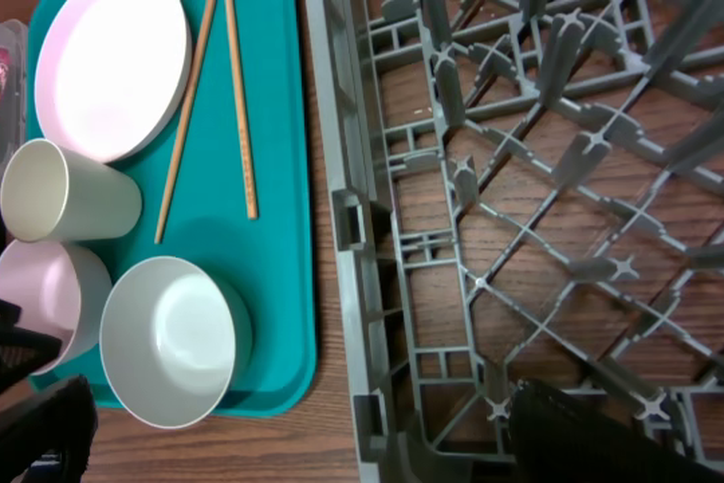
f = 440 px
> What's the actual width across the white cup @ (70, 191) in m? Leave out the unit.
0.07
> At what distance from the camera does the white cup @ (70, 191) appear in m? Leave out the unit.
0.30
